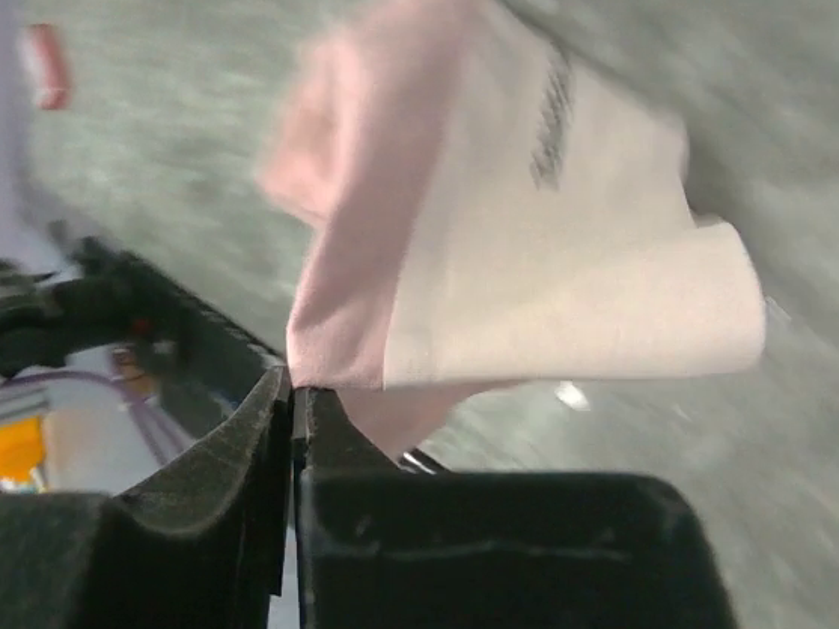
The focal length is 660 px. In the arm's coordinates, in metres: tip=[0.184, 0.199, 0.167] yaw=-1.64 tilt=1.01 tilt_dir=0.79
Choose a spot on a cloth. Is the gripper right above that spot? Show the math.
Cloth: pixel (555, 221)
Going straight down, the gripper lands at: (632, 272)
Offset right in the picture: about -0.013 m
Offset up in the picture: about 0.021 m
Picture right, in the arm's axes = (cos(yaw), sin(yaw)) = (cos(-1.64), sin(-1.64)) = (-0.069, -0.998)
Picture up, in the arm's axes = (-sin(yaw), cos(yaw)) = (0.998, -0.069)
Move = offset right * picture right + offset up * picture up = -0.013 * (-0.069, -0.998) + 0.021 * (0.998, -0.069) = (0.022, 0.012) m
Target = tip + move = (0.184, 0.199) + (0.022, 0.012) = (0.206, 0.211) m
Distance to move = sqrt(0.022^2 + 0.012^2) = 0.025 m
Lined up (within 0.02 m)? 0.025 >= 0.02, so no
